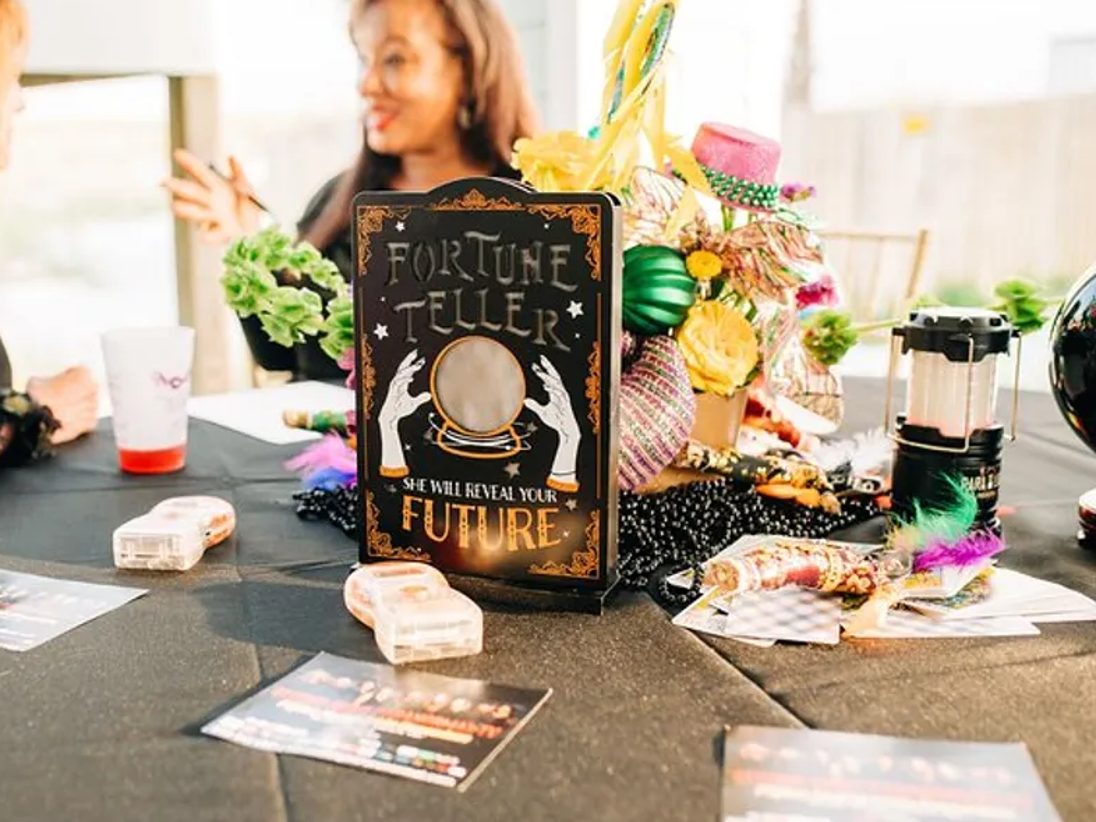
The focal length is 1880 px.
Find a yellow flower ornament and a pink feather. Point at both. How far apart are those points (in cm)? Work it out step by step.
Yellow flower ornament: at (717, 347), depth ≈ 167.2 cm
Pink feather: at (960, 552), depth ≈ 153.4 cm
Gap across the image ≈ 24.6 cm
Depth gap = 167.2 - 153.4 = 13.8 cm
Total distance = √(gap across the image² + depth gap²) = √(24.6² + 13.8²) = 28.2 cm
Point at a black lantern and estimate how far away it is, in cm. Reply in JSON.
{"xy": [951, 408], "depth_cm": 158.4}
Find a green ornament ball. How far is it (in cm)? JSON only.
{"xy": [656, 290], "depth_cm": 162.9}
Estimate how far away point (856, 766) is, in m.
1.23
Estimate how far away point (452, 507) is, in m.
1.54
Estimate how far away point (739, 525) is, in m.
1.68
